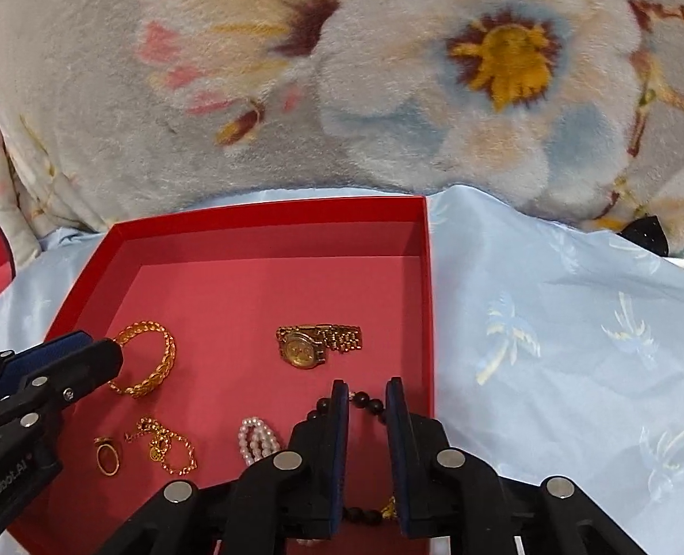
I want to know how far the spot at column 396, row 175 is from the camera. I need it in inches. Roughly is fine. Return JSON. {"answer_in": 11}
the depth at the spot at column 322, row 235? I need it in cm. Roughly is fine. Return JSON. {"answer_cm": 23}
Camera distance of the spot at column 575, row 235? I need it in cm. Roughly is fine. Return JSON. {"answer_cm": 24}
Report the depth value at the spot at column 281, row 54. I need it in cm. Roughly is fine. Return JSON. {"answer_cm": 20}
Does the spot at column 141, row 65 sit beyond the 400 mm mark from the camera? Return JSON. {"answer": false}
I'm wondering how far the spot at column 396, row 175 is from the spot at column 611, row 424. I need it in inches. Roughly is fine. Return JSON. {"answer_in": 9}
